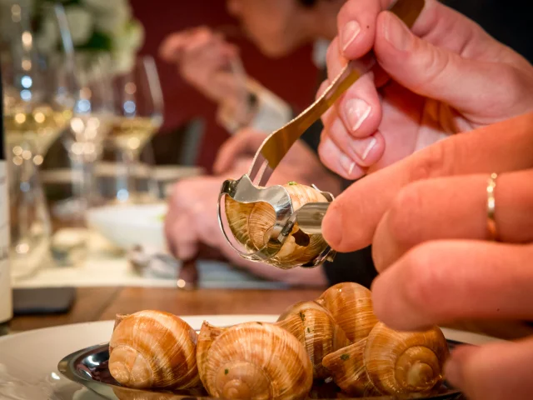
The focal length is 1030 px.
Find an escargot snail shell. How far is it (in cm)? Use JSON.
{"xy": [391, 362], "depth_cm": 35.0}
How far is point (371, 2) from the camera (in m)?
0.478
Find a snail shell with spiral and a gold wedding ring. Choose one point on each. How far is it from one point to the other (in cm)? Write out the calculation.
Snail shell with spiral: at (153, 352), depth: about 36.2 cm
Gold wedding ring: at (491, 207), depth: about 29.5 cm
Difference across the image: about 11.6 cm
Depth difference = 36.2 - 29.5 = 6.7 cm
Total distance = sqrt(difference across the image^2 + depth difference^2) = sqrt(11.6^2 + 6.7^2) = 13.4 cm
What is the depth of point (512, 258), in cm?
28.8
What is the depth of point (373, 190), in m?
0.315
